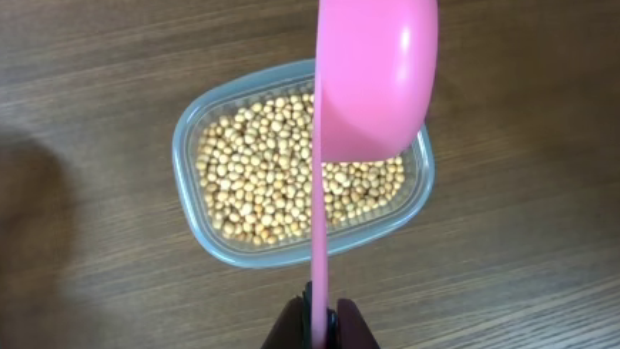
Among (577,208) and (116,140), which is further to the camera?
(577,208)

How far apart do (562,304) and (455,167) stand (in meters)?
0.144

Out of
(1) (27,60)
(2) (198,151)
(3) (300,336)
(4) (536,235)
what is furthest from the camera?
(4) (536,235)

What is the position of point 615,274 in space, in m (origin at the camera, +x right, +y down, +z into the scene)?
(0.256, 0.084, 0.383)

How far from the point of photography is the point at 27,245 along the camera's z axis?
345mm

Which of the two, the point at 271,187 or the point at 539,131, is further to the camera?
the point at 539,131

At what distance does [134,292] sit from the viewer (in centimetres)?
35.1

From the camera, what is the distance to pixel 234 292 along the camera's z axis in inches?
14.04

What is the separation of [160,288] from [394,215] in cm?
18.4

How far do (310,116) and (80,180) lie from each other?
18.0cm

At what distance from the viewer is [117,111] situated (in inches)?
13.92

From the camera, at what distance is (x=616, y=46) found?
0.390 m

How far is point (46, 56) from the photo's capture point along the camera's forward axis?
1.150 ft

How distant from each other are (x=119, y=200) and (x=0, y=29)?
158mm

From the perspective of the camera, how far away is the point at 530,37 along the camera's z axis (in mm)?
384

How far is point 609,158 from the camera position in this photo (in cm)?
38.6

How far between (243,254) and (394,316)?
0.147 m

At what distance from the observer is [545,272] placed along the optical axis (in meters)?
0.378

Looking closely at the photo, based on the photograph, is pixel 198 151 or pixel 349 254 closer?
pixel 198 151

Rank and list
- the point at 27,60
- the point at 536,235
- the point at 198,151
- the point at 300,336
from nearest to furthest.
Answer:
1. the point at 300,336
2. the point at 198,151
3. the point at 27,60
4. the point at 536,235

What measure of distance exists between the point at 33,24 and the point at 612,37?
0.478m

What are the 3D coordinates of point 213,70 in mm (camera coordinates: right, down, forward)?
(-76, -82, 360)

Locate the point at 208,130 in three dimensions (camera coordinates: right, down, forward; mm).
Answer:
(-66, -29, 305)
